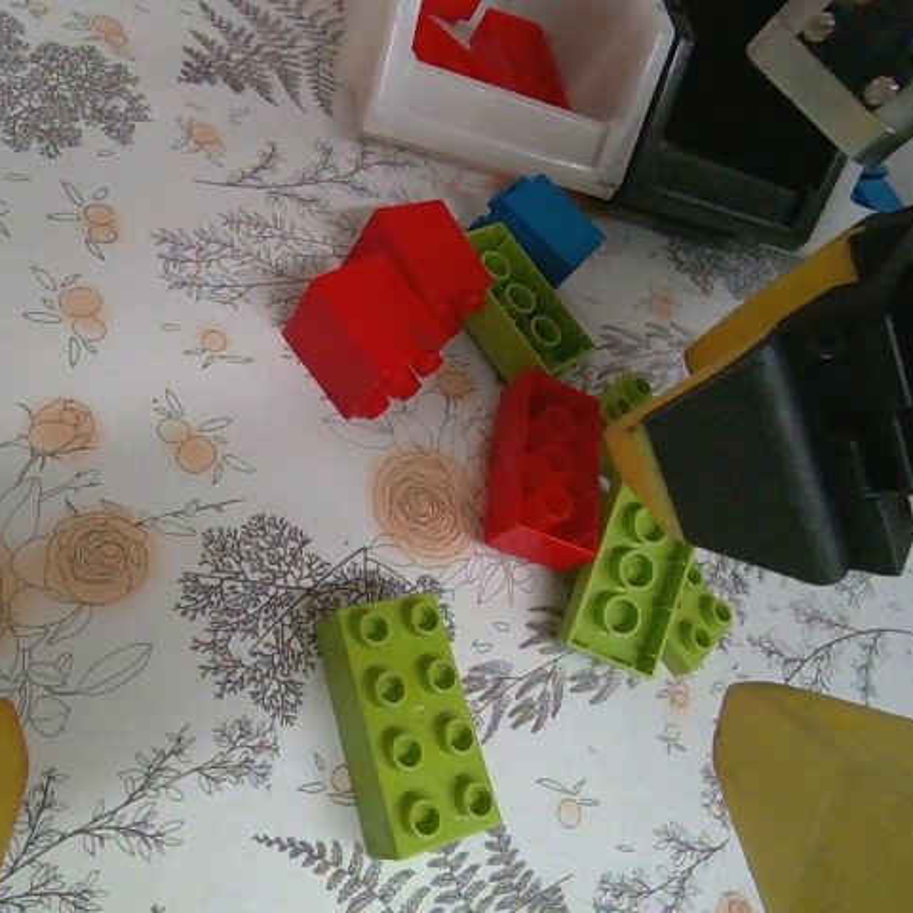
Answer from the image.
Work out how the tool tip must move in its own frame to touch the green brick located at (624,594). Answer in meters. Measured from the fingertips in the end effector's frame, the green brick located at (624,594) lies 0.087 meters right, 0.076 meters down and 0.132 meters forward.
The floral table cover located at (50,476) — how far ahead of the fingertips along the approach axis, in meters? Approximately 0.113 meters.
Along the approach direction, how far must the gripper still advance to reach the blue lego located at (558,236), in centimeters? I'd say 22.9 centimeters.
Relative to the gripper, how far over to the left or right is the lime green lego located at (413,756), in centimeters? 1.3 centimeters right or so.
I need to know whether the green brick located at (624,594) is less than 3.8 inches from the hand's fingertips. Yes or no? No
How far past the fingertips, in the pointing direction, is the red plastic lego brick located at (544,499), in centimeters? Estimated 14.5 centimeters.
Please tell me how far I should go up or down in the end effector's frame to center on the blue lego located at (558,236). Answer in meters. The up/down offset of the blue lego located at (558,236) from the tool axis, in the end effector's frame, is 0.023 meters up.
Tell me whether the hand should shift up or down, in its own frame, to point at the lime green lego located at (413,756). In gripper coordinates, the vertical direction toward the lime green lego located at (413,756) is down.
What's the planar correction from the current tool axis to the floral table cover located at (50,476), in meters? It's 0.087 meters left and 0.022 meters down in the gripper's frame.
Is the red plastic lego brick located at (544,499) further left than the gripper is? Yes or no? No
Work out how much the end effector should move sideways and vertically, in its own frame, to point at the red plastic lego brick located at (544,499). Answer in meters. Move 0.061 meters right and 0.048 meters down.
